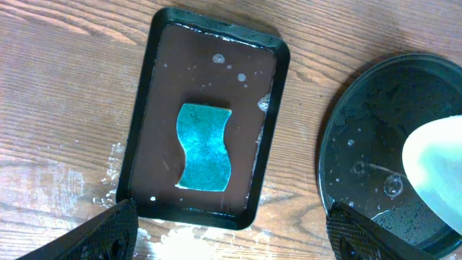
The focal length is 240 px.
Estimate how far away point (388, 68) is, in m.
0.382
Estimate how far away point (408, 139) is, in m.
0.366
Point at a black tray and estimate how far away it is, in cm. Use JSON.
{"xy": [361, 130], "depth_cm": 38.7}
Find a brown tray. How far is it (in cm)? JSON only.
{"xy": [216, 72], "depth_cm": 34.4}
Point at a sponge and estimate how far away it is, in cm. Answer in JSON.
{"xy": [204, 146], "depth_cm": 34.2}
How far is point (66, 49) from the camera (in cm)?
31.1
